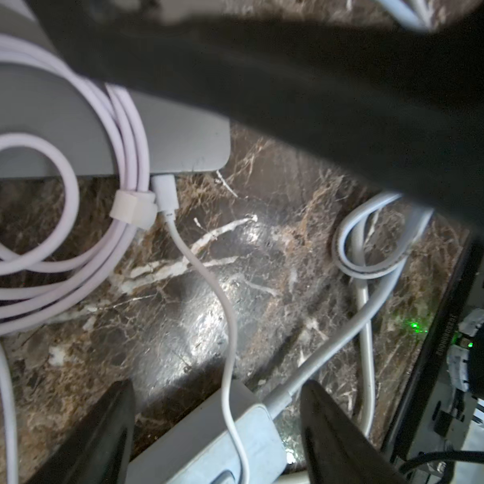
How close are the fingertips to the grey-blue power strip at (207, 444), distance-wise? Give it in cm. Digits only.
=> 4.6
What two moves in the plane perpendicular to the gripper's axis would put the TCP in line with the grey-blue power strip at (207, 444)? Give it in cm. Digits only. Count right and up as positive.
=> -0.3, -4.5
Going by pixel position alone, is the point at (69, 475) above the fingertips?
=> no
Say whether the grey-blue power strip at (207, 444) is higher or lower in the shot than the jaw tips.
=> lower
